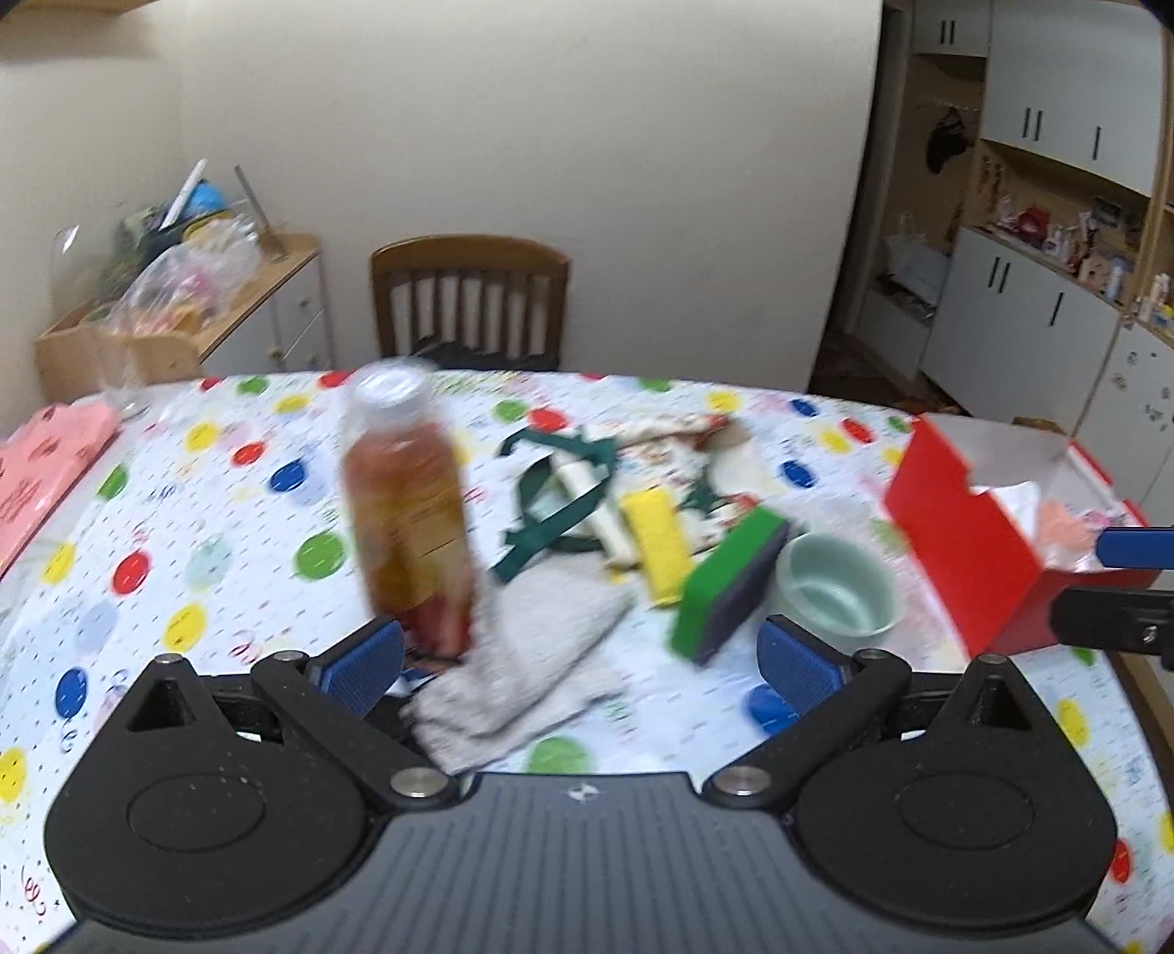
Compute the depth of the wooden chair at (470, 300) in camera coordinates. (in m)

1.203 m from the camera.

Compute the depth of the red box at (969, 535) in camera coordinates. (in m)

0.369 m from the camera.

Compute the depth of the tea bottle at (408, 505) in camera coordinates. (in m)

0.250 m from the camera.

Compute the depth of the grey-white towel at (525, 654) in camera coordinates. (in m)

0.314 m from the camera.

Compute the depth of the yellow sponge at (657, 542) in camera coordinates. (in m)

0.398 m from the camera.

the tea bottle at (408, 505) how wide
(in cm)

I'd say 6.0 cm.

